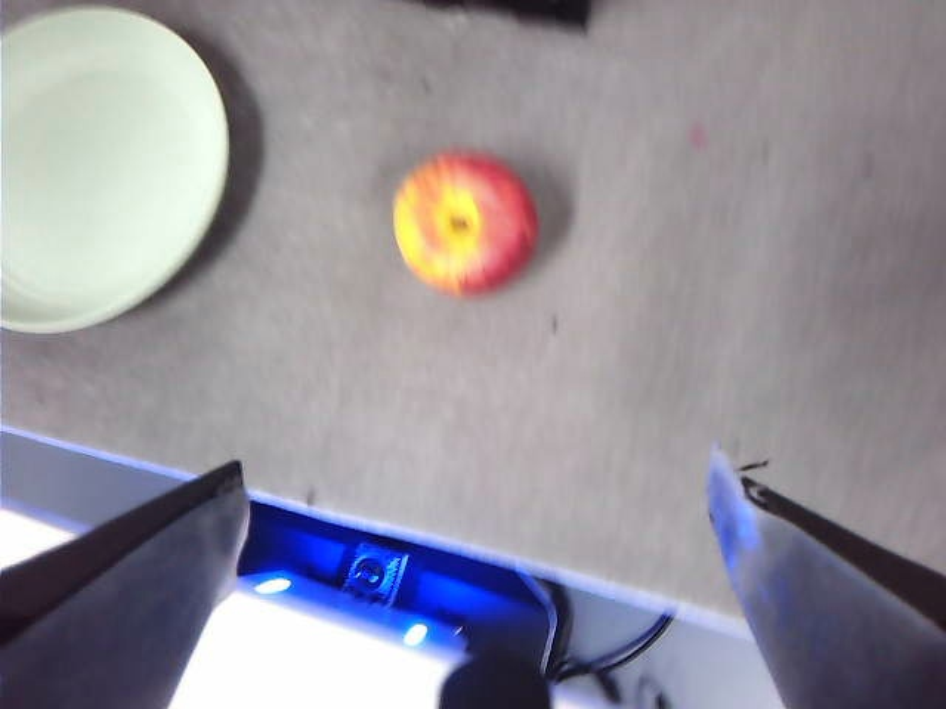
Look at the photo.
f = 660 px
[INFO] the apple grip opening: 7 cm
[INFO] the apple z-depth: 32 cm
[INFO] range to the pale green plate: 41 cm
